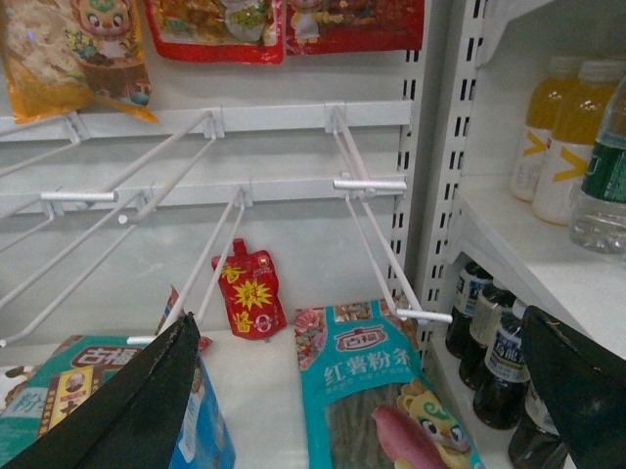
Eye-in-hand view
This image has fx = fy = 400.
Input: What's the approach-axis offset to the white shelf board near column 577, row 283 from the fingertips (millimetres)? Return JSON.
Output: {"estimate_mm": 231}
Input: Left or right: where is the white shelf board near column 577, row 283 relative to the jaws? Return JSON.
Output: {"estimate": "right"}
